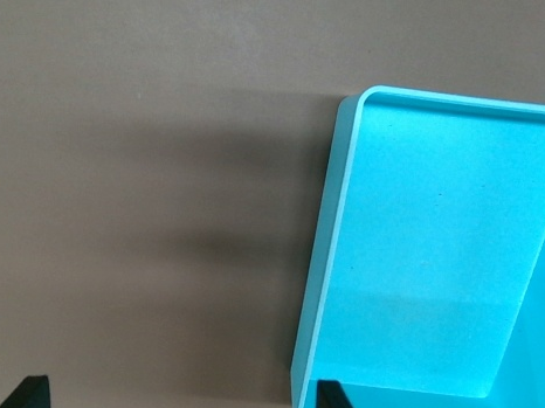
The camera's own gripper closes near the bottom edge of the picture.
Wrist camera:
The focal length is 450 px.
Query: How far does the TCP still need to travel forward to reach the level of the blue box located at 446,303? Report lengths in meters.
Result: About 0.292 m.
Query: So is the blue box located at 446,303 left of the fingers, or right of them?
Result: That's right.
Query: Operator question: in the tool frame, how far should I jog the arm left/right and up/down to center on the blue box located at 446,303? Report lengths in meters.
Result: Move 0.249 m right and 0.054 m down.
